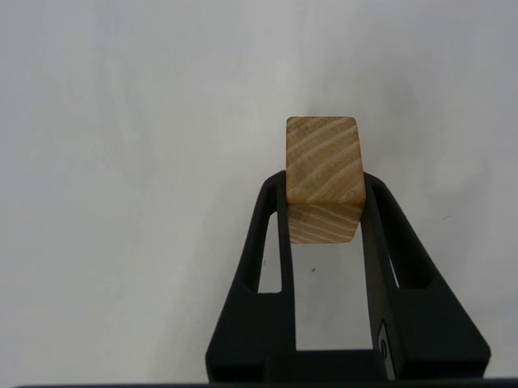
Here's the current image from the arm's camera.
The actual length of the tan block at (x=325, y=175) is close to 48 millimetres.
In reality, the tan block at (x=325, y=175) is 26 millimetres wide.
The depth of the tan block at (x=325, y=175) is 117 millimetres.
